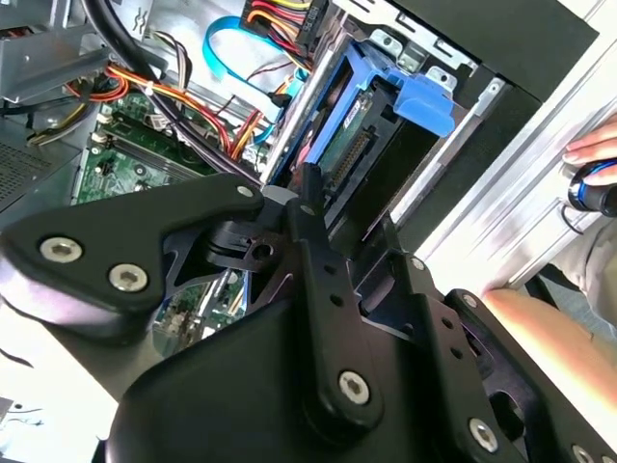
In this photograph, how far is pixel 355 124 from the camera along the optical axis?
0.463ft

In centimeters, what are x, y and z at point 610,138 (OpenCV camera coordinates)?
(28.5, -8.6, 35.5)

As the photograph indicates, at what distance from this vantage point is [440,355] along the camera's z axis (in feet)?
0.27

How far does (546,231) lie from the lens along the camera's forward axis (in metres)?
0.44

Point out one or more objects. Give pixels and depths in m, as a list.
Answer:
- disk (352,135): 0.142 m

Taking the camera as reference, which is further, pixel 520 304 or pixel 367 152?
pixel 520 304

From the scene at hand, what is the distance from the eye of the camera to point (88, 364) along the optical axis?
0.203ft

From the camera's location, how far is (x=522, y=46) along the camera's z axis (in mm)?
175

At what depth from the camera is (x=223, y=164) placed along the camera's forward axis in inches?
12.00

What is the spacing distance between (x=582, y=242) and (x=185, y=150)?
24.03 inches

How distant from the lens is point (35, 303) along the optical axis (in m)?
0.06

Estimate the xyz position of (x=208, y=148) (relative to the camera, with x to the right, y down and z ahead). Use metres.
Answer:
(-0.079, -0.065, 0.303)

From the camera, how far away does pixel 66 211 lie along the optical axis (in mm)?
74

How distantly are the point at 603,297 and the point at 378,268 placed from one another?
0.57 metres

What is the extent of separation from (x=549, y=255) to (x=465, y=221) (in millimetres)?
121

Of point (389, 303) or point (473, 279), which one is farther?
point (473, 279)

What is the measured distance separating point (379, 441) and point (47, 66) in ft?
0.93
